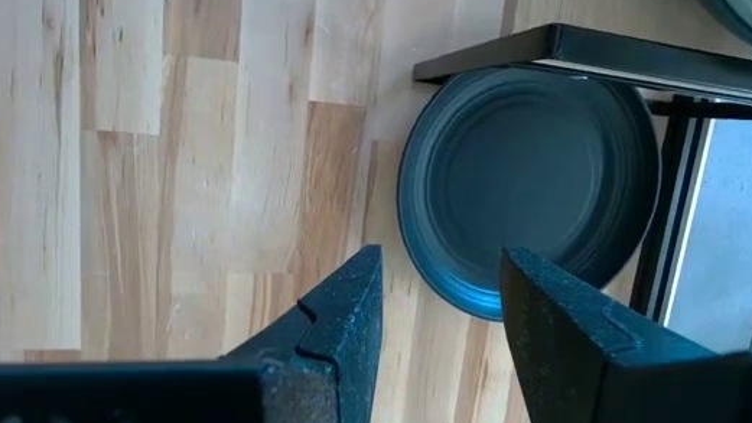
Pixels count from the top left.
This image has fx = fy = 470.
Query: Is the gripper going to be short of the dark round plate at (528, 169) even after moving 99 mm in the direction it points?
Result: yes
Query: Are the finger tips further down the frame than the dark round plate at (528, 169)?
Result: yes
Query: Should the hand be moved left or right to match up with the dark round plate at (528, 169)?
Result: right
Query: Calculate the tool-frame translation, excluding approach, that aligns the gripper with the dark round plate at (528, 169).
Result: 82 mm right; 55 mm down
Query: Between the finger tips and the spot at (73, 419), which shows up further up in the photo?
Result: the finger tips
